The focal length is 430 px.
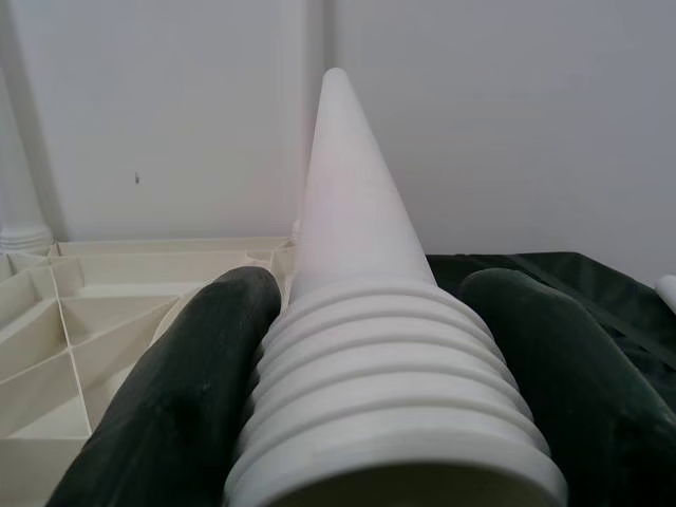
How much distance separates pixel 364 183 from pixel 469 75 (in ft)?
1.351

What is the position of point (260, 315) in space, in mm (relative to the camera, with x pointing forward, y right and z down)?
(78, -14, 12)

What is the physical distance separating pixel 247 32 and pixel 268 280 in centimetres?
42.2

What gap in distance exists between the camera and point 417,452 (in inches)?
2.07

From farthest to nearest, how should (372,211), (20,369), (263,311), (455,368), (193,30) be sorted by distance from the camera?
(193,30) → (20,369) → (372,211) → (263,311) → (455,368)

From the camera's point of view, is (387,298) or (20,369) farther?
(20,369)

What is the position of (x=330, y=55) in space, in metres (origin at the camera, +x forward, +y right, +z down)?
(0.459, -0.008, -0.211)

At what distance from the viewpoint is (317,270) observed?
0.313 feet

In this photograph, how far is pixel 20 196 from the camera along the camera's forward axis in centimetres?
45.8

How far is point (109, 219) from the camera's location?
49.3 centimetres

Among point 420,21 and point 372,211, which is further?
point 420,21

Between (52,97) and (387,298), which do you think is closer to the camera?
(387,298)

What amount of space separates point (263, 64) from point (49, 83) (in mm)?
231

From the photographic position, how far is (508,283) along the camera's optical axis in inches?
3.23

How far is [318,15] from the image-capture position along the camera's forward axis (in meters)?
0.428

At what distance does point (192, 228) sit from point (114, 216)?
0.092 meters

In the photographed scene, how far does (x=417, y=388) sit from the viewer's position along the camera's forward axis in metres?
0.057

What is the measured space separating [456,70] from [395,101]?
7.7 cm

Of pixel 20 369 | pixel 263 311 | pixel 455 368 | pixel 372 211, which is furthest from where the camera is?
pixel 20 369

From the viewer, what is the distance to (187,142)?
0.476 metres

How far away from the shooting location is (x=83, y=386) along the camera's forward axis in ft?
0.864

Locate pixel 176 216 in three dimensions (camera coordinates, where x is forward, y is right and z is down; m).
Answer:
(0.494, -0.188, -0.039)

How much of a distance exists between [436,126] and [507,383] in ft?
1.515
